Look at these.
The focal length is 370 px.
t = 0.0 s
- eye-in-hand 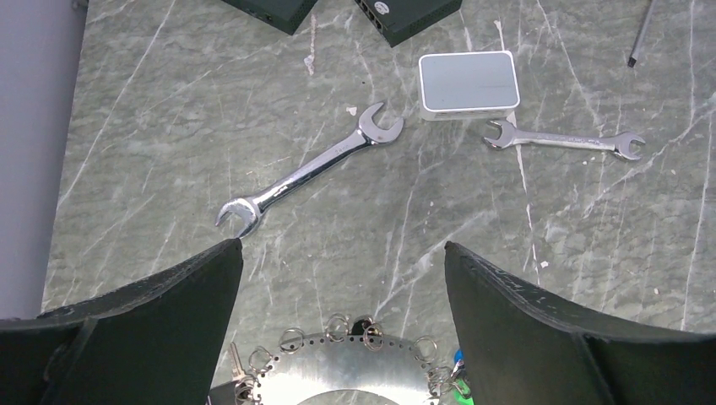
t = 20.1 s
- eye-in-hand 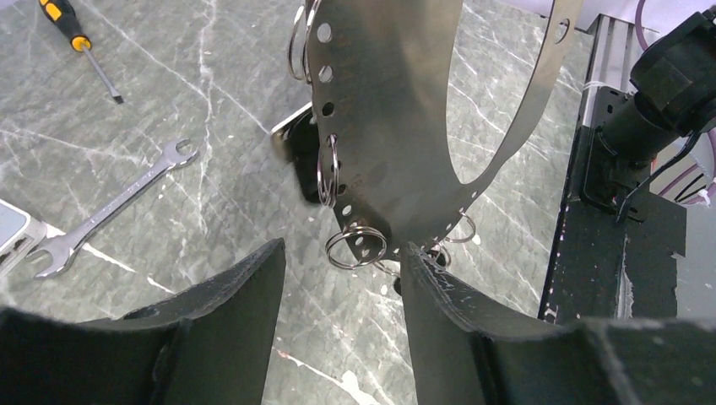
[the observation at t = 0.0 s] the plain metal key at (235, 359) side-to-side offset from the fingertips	4.4 inches to the left
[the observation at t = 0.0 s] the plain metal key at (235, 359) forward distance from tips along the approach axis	1.0 inches
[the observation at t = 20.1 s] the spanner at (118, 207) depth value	13.1 inches
